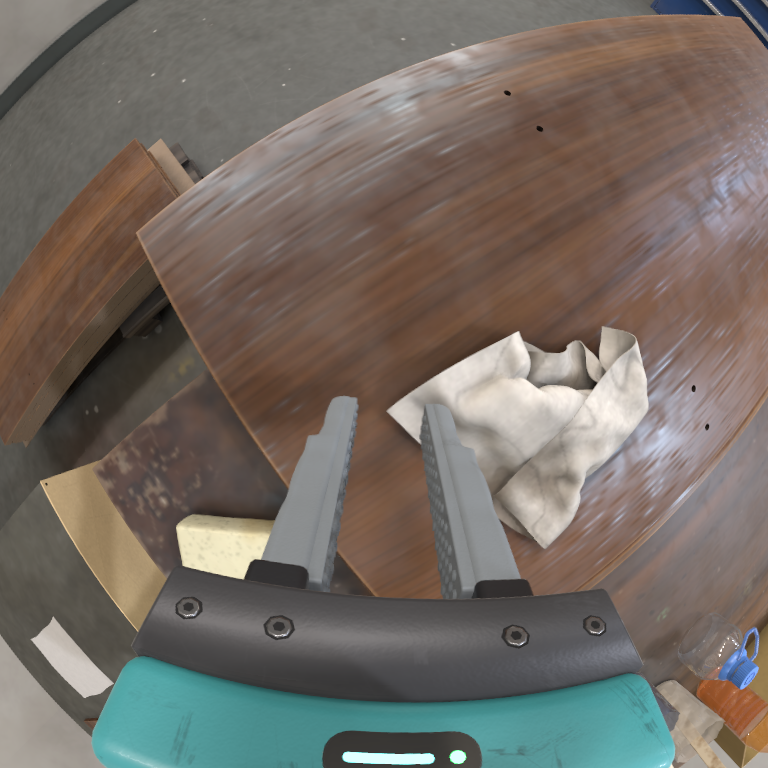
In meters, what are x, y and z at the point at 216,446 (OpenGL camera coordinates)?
(-0.118, -0.044, -0.251)

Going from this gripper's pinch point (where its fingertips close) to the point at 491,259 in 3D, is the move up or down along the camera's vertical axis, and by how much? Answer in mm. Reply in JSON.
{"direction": "up", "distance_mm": 86}

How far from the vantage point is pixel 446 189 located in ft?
0.664

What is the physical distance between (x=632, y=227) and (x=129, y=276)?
948mm

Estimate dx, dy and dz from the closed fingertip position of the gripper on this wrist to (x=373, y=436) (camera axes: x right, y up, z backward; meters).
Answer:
(-0.008, -0.014, -0.039)

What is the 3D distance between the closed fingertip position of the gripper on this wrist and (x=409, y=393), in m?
0.025

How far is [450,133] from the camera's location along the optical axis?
7.92 inches

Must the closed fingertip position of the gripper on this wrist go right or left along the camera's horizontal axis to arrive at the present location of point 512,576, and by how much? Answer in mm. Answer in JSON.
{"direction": "right", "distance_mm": 26}

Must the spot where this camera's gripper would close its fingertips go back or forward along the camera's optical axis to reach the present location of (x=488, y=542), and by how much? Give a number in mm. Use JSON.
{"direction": "back", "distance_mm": 83}

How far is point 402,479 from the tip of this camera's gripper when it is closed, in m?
0.056

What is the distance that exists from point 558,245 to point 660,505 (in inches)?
7.65

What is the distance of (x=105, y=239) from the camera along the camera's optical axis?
2.412 ft

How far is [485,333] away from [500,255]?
0.047m

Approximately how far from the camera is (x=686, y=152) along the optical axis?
207mm

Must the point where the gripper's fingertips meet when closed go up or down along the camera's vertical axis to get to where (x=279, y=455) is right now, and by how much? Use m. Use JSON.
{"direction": "down", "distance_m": 0.025}

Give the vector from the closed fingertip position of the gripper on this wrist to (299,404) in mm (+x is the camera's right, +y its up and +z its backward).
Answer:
(-48, 4, -37)

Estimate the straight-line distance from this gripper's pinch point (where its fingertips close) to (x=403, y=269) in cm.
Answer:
8.6

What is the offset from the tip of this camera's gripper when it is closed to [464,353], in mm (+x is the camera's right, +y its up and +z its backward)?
(42, 31, -39)

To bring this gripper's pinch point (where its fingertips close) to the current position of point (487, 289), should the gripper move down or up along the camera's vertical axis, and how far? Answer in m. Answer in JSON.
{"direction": "up", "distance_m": 0.068}

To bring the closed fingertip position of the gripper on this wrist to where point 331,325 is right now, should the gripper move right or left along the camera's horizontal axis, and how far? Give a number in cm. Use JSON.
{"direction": "left", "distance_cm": 3.1}
